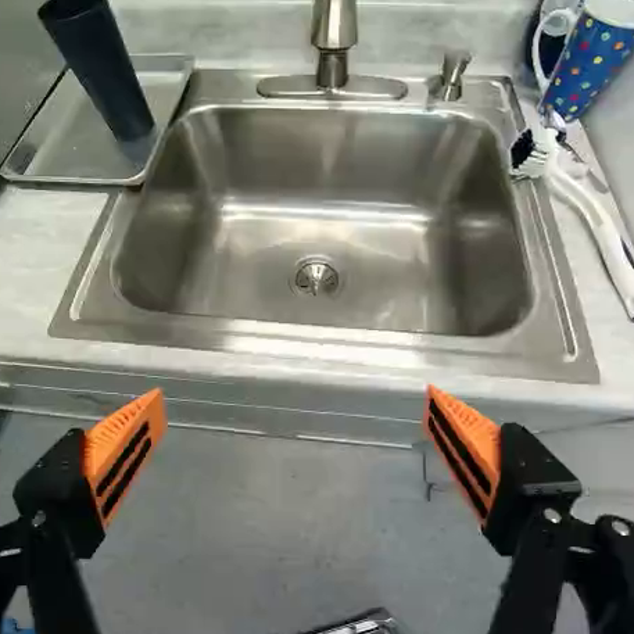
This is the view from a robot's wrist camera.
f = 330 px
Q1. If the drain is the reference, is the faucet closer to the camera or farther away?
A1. Closer.

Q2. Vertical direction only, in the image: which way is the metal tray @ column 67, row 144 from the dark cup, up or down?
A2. Down.

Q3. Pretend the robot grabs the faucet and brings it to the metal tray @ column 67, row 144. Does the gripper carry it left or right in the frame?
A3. Left.

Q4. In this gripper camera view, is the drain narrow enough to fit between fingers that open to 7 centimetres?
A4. No.

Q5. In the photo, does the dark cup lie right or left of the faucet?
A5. Left.

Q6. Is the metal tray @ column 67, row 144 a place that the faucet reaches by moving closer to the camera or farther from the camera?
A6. Farther.

